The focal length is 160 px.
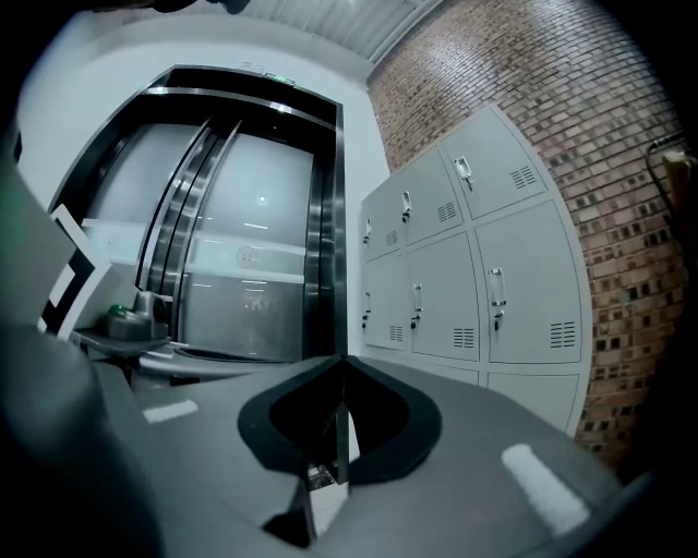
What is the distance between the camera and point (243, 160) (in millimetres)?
906

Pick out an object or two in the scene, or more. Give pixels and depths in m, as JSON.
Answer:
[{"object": "lockers", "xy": [468, 273], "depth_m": 0.461}]

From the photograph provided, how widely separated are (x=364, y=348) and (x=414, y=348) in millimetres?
318

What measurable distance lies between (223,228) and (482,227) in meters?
1.201

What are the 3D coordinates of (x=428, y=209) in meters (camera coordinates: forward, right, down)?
(0.611, 0.326, -0.274)

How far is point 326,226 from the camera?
103.7cm

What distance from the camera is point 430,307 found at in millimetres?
564

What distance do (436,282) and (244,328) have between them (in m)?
0.918

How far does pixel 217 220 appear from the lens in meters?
0.775

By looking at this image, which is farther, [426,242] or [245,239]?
[245,239]

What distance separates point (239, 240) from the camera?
0.827 meters

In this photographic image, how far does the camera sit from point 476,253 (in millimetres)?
443

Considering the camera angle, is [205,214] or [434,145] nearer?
[434,145]

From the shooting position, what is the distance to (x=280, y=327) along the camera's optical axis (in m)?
0.855

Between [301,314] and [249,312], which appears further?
[301,314]

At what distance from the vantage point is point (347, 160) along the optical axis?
1.119m

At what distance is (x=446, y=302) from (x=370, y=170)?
123.2 centimetres

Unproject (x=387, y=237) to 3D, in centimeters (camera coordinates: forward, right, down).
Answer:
(80.0, 19.6, -19.8)
